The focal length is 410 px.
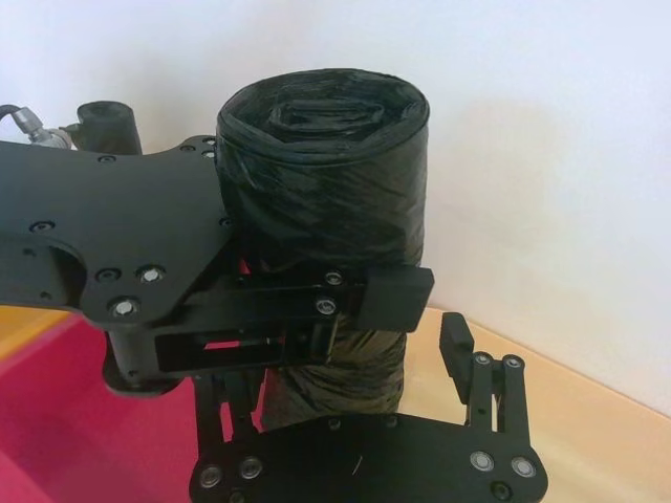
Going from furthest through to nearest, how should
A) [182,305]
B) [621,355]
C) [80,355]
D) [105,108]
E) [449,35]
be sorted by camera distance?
[105,108]
[80,355]
[621,355]
[449,35]
[182,305]

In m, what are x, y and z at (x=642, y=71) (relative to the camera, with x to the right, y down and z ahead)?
(0.134, -0.079, 0.180)

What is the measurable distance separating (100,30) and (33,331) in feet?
0.902

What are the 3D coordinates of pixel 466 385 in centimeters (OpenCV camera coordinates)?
(4.5, 4.7, 14.4)

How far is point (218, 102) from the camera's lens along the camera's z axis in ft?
1.131

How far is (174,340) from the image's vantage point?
4.18 inches

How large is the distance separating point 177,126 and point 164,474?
11.61 inches

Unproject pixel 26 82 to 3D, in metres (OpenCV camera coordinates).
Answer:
(-0.373, -0.203, 0.489)

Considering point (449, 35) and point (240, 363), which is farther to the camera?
point (449, 35)

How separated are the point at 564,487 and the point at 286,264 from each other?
0.978ft

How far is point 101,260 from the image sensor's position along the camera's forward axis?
0.333 feet

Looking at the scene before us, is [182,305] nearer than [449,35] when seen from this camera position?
Yes

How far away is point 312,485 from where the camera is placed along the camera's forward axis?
9.8 cm

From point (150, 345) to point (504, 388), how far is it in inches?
4.44

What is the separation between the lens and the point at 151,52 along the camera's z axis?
35.4 centimetres

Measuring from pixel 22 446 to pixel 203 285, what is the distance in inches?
11.09

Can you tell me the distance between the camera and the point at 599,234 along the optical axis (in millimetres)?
227

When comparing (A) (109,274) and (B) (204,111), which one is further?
(B) (204,111)

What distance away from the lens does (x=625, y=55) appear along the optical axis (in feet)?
0.593

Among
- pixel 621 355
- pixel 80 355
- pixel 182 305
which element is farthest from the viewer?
pixel 80 355

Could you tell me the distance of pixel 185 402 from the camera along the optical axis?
0.315 meters

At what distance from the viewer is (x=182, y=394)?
1.051 feet

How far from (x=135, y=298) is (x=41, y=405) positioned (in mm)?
265
